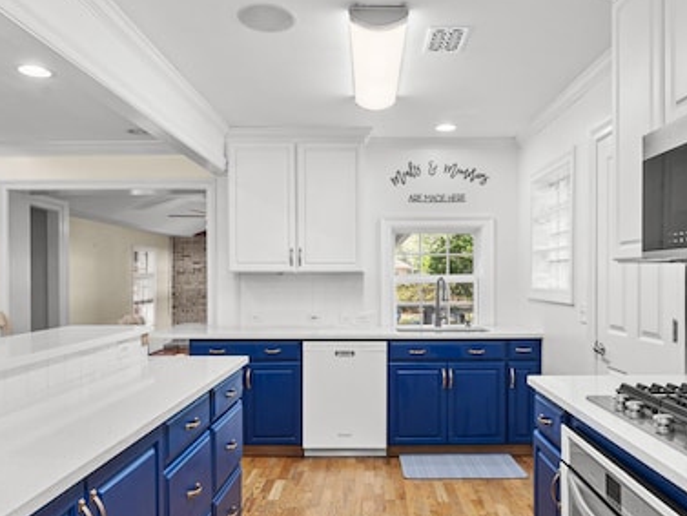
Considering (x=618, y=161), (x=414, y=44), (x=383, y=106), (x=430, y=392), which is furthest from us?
(x=430, y=392)

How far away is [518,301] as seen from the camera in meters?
4.58

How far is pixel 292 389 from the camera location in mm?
4046

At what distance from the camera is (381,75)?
2.88 meters

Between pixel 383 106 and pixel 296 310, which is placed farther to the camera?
pixel 296 310

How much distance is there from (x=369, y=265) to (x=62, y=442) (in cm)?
340

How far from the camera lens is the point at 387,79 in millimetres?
2938

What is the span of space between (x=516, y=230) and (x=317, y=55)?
2.47 metres

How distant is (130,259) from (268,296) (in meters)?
5.37

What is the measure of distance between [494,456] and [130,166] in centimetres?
375

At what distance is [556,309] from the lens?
3.79 m

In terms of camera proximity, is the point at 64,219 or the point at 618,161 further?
the point at 64,219

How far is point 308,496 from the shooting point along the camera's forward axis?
3293 mm

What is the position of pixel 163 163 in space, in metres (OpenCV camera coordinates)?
(-1.53, -0.80, 4.82)

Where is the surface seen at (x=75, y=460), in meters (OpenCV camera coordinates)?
(-0.60, 0.45, 1.25)

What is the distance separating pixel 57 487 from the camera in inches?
44.4

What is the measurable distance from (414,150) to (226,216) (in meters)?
1.66

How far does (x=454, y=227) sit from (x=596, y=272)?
1665 millimetres

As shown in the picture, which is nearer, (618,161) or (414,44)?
(618,161)

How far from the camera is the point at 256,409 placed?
4.03 m

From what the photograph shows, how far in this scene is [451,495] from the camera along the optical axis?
3.28m

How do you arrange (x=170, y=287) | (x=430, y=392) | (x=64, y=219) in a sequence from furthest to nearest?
(x=170, y=287)
(x=64, y=219)
(x=430, y=392)

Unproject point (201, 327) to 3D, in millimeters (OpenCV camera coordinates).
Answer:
(-1153, 567, 4557)
